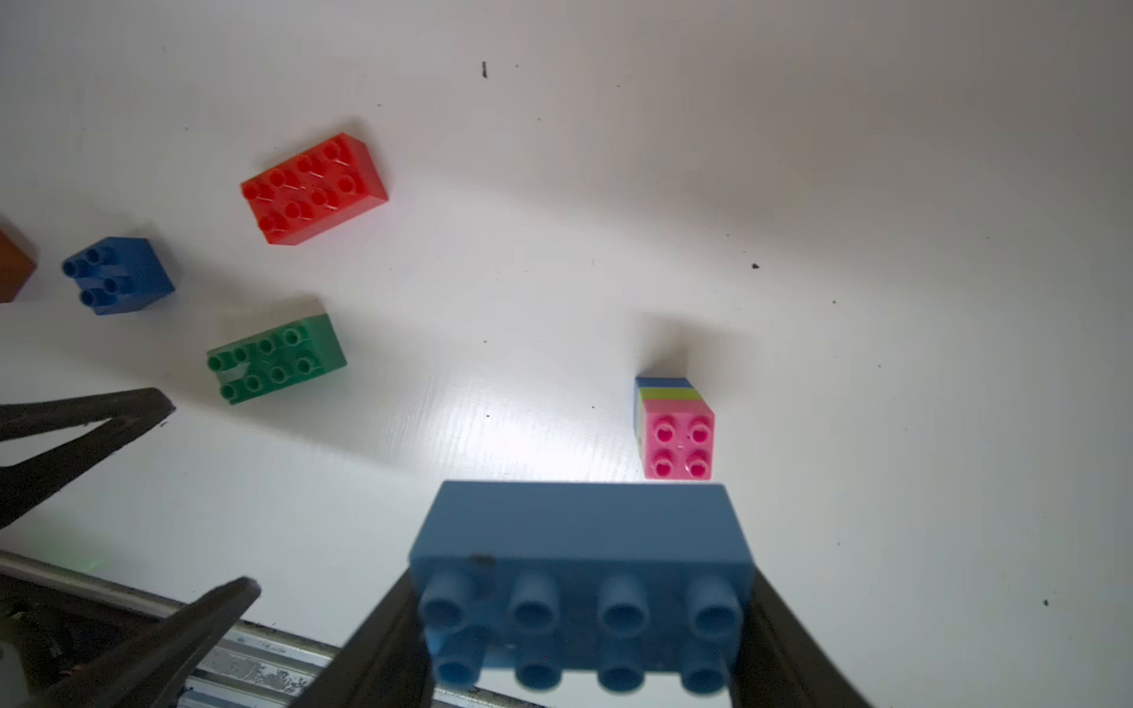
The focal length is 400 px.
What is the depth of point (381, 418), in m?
0.248
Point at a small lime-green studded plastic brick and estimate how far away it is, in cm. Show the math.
Pixel: (292, 352)
Opposite edges: (218, 378), (336, 338)
Size in the image = sqrt((336 - 218)**2 + (378 - 338)**2) = 125 px
Actual size ~ 7.1 cm
Depth = focal length * actual size / size in the image = 400 * 7.1 / 125 = 22.7 cm
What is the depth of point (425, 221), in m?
0.227
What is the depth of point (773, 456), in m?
0.248
